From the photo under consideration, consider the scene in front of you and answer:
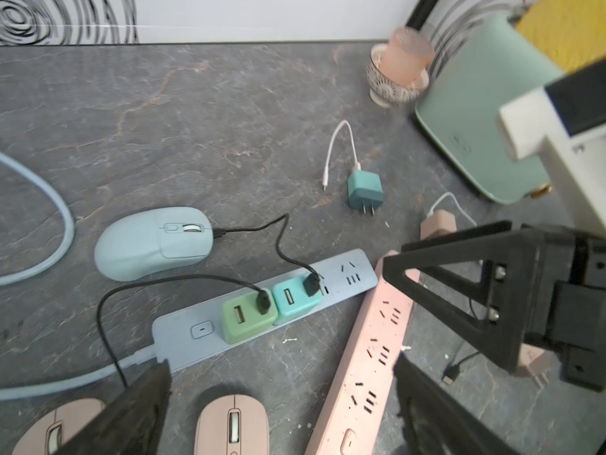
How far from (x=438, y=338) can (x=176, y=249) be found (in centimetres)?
31.4

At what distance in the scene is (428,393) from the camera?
7.8 centimetres

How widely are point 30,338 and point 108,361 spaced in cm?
6.6

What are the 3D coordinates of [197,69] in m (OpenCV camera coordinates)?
(-0.167, -0.233, 0.392)

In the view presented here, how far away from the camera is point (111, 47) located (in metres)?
0.356

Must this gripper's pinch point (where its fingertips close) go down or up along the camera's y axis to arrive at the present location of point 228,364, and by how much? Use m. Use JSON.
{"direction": "down", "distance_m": 0.070}

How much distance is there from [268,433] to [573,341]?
0.203 meters

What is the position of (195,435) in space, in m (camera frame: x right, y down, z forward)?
(-0.091, 0.163, 0.206)

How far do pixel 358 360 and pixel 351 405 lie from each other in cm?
3.6

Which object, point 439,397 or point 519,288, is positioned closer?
point 439,397

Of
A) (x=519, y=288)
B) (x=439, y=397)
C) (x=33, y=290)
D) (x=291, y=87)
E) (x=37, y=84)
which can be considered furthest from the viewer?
(x=291, y=87)

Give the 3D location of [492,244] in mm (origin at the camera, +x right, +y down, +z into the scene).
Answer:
(97, 8, 142)

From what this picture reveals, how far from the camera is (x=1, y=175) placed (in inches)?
9.35

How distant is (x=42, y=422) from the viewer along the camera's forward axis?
0.566 feet

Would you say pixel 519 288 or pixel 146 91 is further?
pixel 146 91

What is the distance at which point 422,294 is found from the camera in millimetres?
172

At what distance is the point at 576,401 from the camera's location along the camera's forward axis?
0.348 metres

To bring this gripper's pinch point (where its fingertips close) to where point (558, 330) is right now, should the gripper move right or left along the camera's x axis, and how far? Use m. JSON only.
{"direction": "right", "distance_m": 0.129}

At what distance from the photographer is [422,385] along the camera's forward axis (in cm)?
8.1

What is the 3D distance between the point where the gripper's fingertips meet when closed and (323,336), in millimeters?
194

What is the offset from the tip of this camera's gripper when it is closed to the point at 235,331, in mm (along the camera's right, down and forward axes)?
(-41, 20, 88)

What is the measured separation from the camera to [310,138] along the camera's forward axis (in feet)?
1.324

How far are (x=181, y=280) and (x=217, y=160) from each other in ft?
0.510

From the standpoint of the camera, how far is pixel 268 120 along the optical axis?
391 millimetres

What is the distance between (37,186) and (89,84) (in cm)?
15.7

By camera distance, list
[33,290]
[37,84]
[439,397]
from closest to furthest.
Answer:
[439,397]
[33,290]
[37,84]

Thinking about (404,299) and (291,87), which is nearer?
(404,299)
